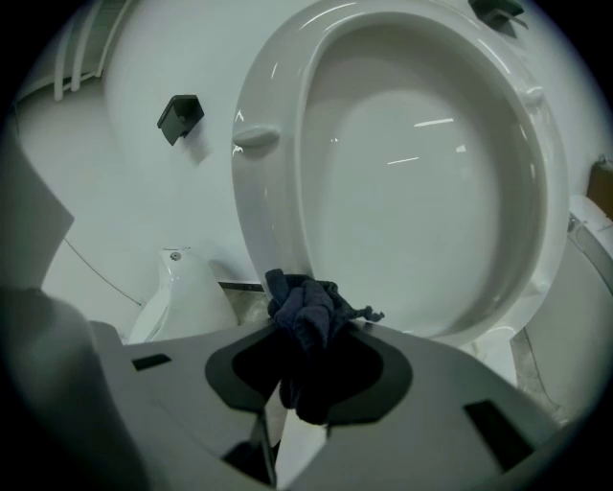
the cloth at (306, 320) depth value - 0.084 meters
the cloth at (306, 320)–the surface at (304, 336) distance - 0.010 meters
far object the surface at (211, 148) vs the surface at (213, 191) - the surface at (213, 191)
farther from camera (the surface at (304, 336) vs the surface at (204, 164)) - the surface at (204, 164)
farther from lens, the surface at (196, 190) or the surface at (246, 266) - the surface at (246, 266)
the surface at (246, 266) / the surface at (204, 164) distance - 0.602 meters
